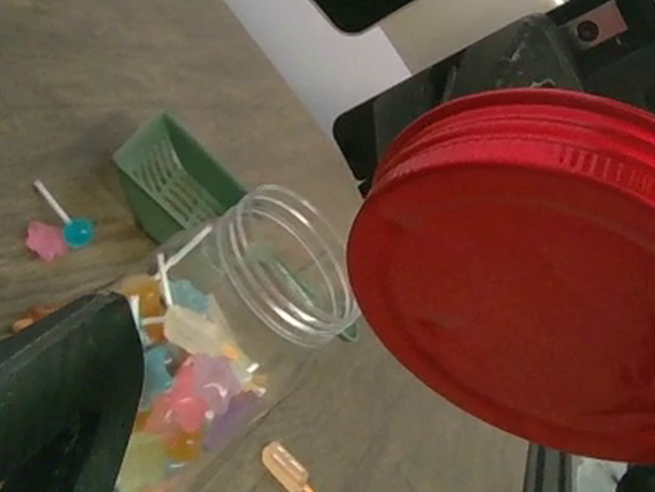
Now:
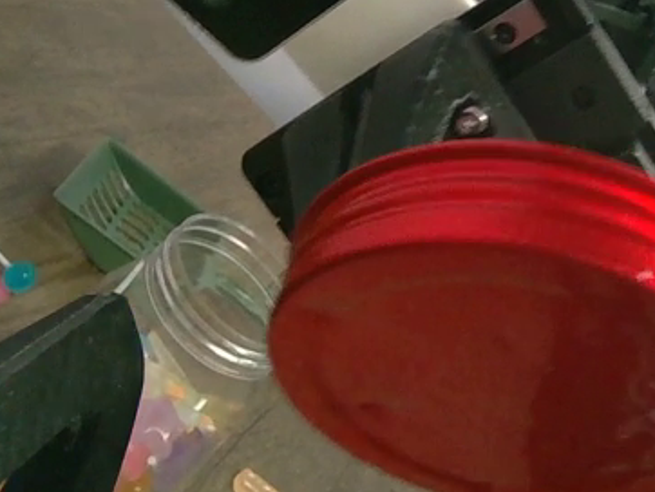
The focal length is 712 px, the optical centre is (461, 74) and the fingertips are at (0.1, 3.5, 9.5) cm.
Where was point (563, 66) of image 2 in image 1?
[640, 65]
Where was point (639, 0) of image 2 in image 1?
out of view
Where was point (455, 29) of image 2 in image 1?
[540, 21]
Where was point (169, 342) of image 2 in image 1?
[227, 304]
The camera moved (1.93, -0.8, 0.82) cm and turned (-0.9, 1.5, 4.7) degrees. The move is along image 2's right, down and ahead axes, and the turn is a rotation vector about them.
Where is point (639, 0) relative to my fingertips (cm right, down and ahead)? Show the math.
Match in image 1: out of view, so can't triangulate
Depth ~ 24.7 cm
Right of the camera = (x - centre x) * depth / focal length = (639 - 461) * 24.7 / 712 = 6.2 cm
Down from the camera = (y - centre y) * depth / focal length = (0 - 74) * 24.7 / 712 = -2.6 cm
Offset = (right, down, depth) - fingertips = (6.2, -2.6, 24.7) - (0.1, 3.5, 9.5) = (6.1, -6.1, 15.2) cm
Between the fingers? no
